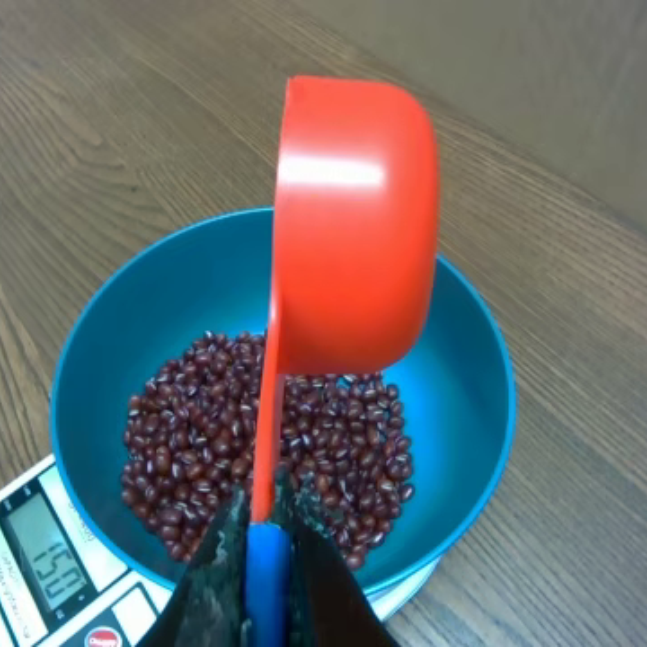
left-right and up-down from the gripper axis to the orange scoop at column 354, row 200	right by 1.2 centimetres, then up by 4.8 centimetres
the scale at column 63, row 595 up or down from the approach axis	down
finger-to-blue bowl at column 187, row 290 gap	19.2 centimetres
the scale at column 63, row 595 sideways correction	left by 9.6 centimetres
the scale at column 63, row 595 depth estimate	25.1 centimetres
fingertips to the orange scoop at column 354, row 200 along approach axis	2.7 centimetres
